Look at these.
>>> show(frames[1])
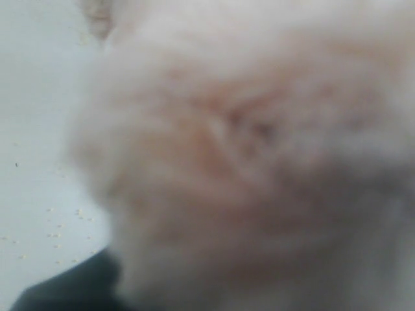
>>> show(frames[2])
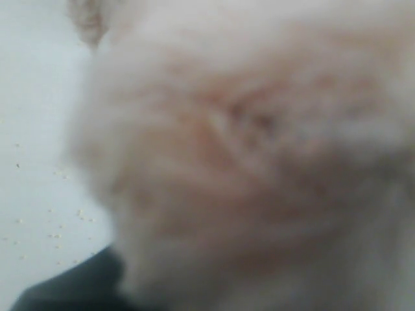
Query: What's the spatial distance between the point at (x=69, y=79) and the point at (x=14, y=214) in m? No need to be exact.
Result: 0.10 m
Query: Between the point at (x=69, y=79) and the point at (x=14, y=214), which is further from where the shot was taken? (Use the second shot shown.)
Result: The point at (x=69, y=79)
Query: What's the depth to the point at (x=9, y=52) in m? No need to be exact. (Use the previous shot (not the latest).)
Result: 0.21 m
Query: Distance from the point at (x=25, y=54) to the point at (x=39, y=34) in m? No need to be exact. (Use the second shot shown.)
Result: 0.02 m
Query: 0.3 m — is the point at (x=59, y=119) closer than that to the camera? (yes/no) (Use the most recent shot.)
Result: Yes
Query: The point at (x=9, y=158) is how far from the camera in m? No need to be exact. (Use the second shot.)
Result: 0.20 m
